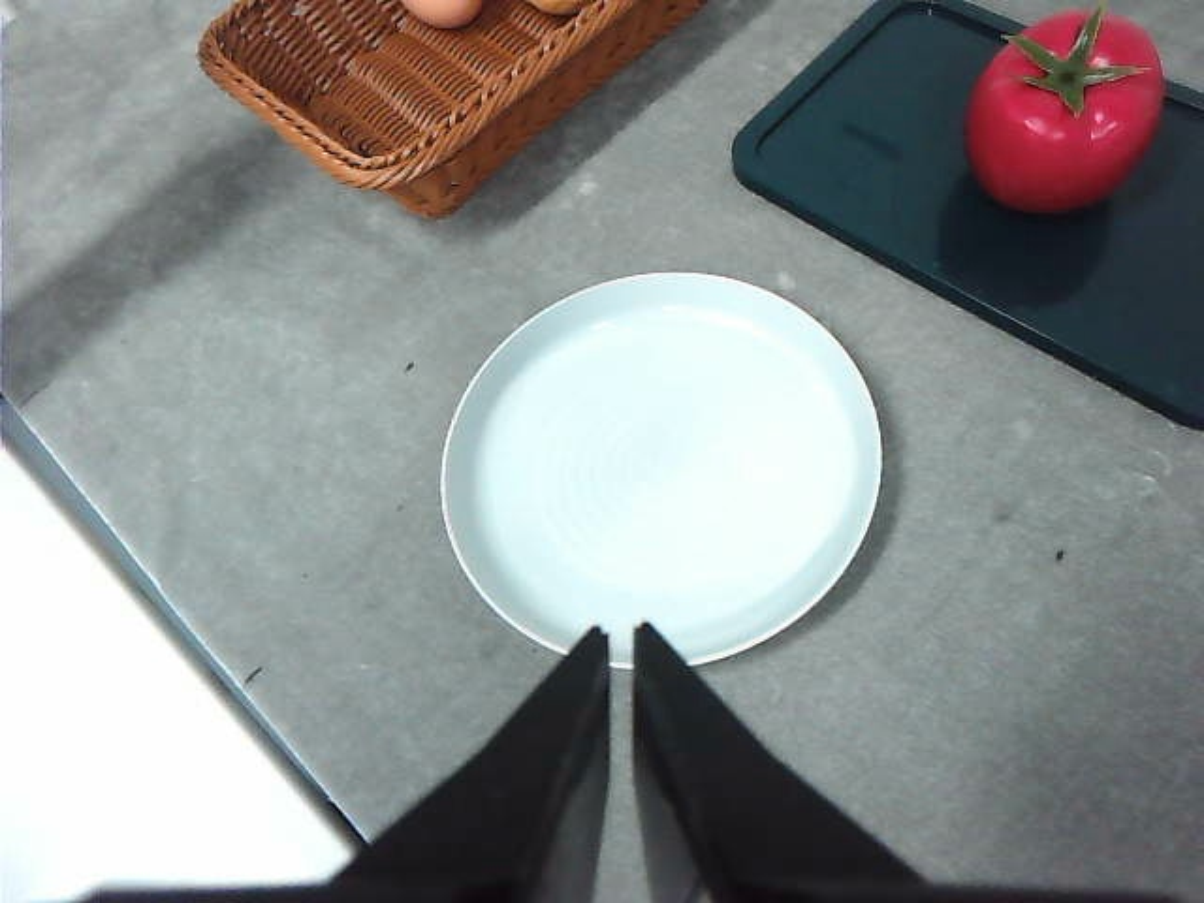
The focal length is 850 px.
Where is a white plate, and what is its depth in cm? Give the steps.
Location: (663, 452)
Edges: (443, 469), (879, 469)
Apparent size = 879 - 443 = 436 px
Physical size ~ 18.4 cm
Distance from the camera = focal length * physical size / apparent size = 850 * 18.4 / 436 = 35.9 cm
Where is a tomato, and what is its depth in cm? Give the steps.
Location: (1063, 111)
Edges: (995, 58), (1135, 163)
Apparent size = sqrt((1135 - 995)**2 + (163 - 58)**2) = 175 px
Physical size ~ 7.2 cm
Distance from the camera = focal length * physical size / apparent size = 850 * 7.2 / 175 = 35.0 cm
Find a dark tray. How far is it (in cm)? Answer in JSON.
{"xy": [855, 149], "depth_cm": 43.3}
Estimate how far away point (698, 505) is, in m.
0.359
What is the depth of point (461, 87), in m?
0.502
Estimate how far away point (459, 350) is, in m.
0.422
